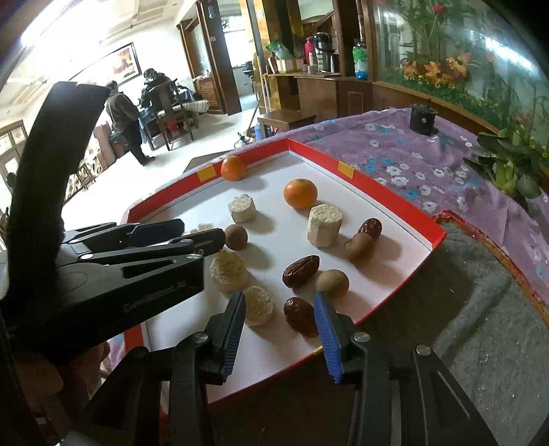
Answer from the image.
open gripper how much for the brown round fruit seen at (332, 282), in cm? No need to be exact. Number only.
2
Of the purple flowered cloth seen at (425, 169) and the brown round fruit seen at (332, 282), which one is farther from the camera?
purple flowered cloth
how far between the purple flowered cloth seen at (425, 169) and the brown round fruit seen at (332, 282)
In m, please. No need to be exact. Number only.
0.27
